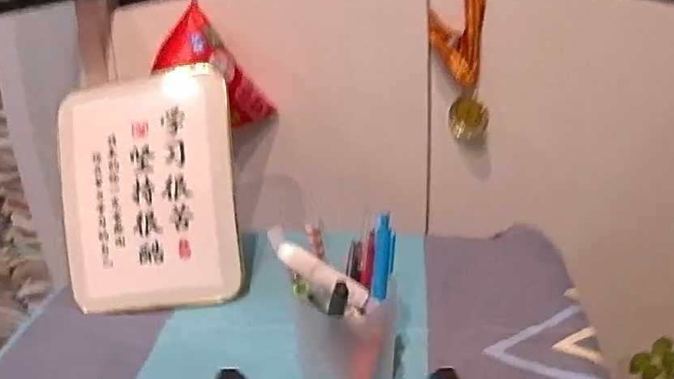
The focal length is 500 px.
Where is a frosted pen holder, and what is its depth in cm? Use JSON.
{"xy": [345, 355], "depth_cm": 33.8}
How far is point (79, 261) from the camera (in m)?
0.48
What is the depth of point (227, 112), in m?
0.49
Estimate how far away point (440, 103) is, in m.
0.70
